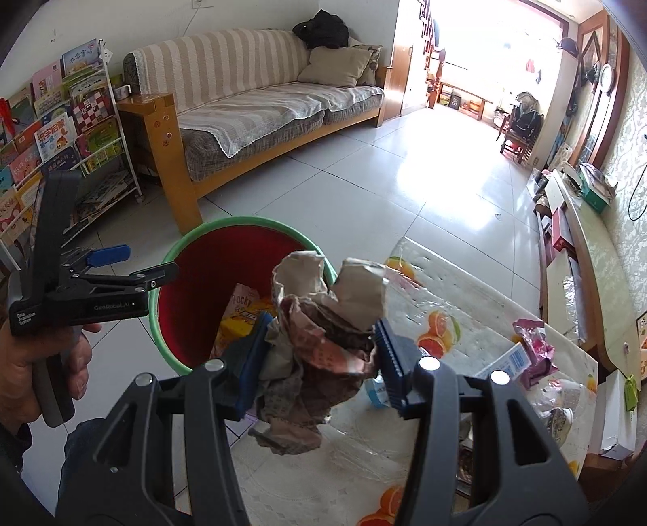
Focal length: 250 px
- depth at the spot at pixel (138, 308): 13.6 centimetres
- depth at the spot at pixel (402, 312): 30.6 centimetres
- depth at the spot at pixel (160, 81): 84.2 centimetres
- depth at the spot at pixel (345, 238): 102.4 centimetres
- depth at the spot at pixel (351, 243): 100.6 centimetres
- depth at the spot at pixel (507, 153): 223.5 centimetres
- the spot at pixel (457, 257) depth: 100.7 centimetres
